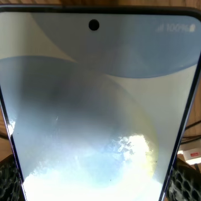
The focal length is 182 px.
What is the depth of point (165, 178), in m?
0.087
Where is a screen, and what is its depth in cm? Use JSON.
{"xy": [96, 112], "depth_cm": 7.2}
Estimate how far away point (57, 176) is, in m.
0.090
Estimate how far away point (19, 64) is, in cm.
6.4
